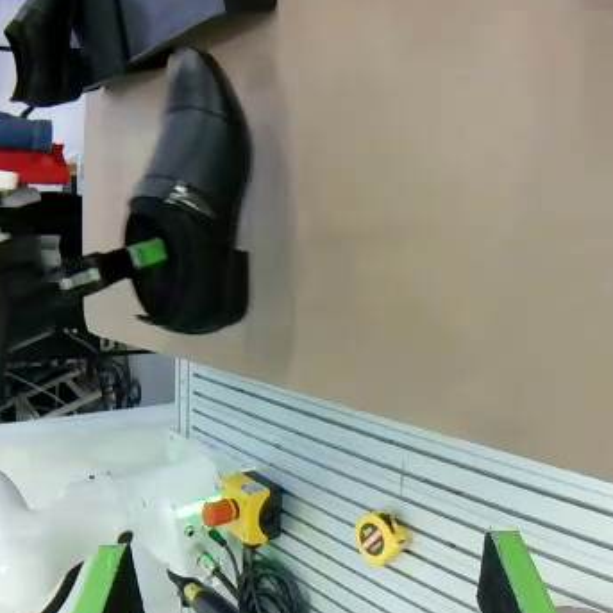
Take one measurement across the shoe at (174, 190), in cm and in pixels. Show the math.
Physical span ≈ 10.1 cm
Edge pixels: (135, 190), (244, 192)
Span in the image = √((244 - 135)² + (192 - 190)²) = 109 px
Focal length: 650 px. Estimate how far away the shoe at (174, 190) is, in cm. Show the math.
Distance from the camera = focal length · physical span / span in the image = 650 · 10.1 / 109 = 60.2 cm
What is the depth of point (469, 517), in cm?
63.8
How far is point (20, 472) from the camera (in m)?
1.941
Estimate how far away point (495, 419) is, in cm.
44.5
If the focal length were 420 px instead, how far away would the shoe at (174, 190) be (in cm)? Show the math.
Distance from the camera = focal length · physical span / span in the image = 420 · 10.1 / 109 = 38.9 cm
